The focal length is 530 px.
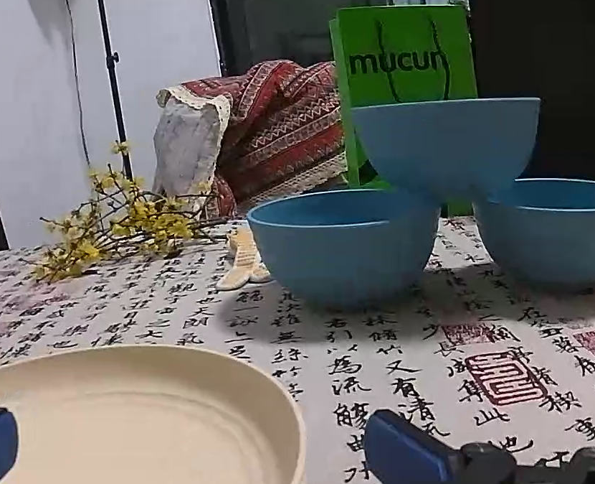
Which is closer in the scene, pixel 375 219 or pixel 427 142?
pixel 427 142

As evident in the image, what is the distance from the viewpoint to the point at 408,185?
378 millimetres

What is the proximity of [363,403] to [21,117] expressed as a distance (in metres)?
1.619

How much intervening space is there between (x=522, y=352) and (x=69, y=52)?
2.105 meters

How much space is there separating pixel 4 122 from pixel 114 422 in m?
1.489

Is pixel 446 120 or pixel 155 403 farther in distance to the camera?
pixel 446 120

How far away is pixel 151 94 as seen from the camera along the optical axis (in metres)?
1.844

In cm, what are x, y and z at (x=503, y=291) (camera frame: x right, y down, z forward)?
(16.4, 3.5, 39.8)

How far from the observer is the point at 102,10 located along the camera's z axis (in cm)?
169.2

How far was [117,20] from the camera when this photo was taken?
174.4 centimetres

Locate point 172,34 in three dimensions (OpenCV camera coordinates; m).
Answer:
(-0.440, -0.788, 1.864)

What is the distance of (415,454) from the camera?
0.102 meters

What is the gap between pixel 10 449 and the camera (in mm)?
108

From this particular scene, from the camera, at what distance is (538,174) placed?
61.4cm

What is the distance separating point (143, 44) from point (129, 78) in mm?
144

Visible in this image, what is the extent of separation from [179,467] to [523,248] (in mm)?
280

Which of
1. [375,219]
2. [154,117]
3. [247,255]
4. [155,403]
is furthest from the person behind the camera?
[154,117]

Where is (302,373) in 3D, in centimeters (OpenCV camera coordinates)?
(0.4, 7.5, 30.2)

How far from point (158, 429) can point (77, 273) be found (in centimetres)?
40.7

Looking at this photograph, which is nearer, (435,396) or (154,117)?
(435,396)

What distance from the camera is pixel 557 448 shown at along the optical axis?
20.4 cm

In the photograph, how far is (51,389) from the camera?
0.242 m

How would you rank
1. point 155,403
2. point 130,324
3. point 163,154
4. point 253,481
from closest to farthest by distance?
point 253,481 → point 155,403 → point 130,324 → point 163,154
